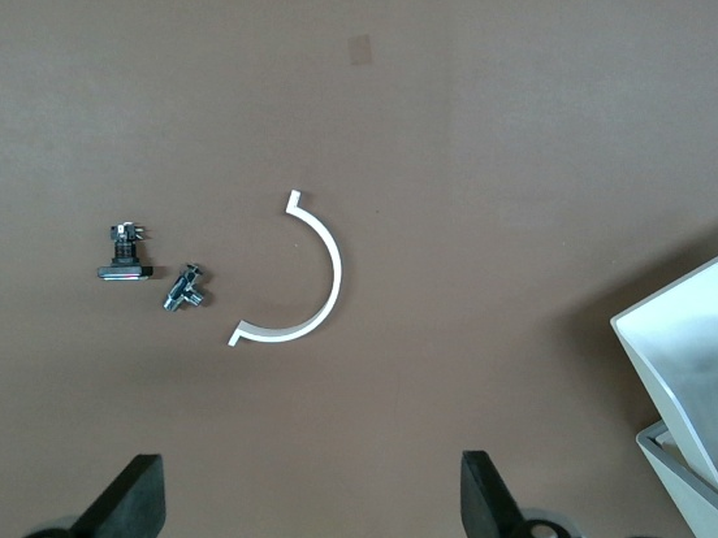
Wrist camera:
**Question:** How much distance lies between the white curved strip at (337, 272) and pixel (600, 174), point to point? Tell me briefly.
**Answer:** 0.315 metres or so.

**Question:** How much distance lies between pixel (215, 409) and pixel (582, 144), point to point? Tell me briefly.
**Answer:** 0.529 metres or so.

**Question:** How much distance lies between pixel (52, 317) and pixel (514, 334), point to point? Tell me briefly.
**Answer:** 0.552 metres or so.

**Question:** How much distance lies between pixel (536, 350) and pixel (375, 508), point to point? Tell me briefly.
**Answer:** 0.287 metres or so.

**Question:** What's the distance from my viewpoint to pixel (514, 334)? Tell me briefly.
**Answer:** Roughly 0.602 metres from the viewpoint.

